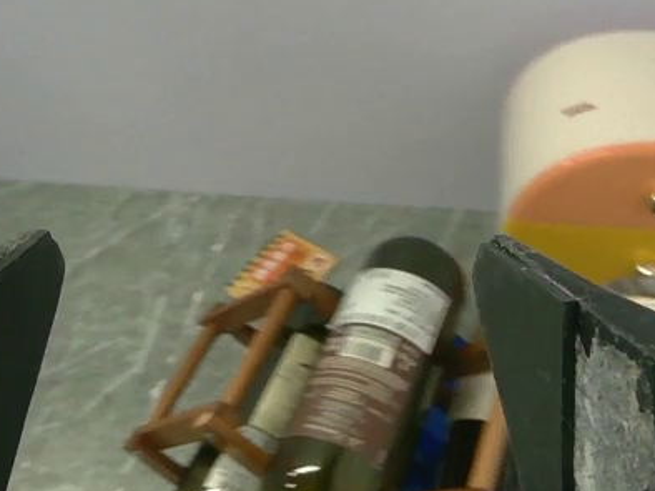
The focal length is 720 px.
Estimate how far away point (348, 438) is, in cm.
37.7
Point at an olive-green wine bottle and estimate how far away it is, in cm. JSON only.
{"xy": [331, 481], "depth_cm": 36.7}
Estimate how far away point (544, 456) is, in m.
0.109
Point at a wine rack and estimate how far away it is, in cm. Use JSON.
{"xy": [220, 423], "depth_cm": 41.9}
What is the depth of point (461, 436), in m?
0.457
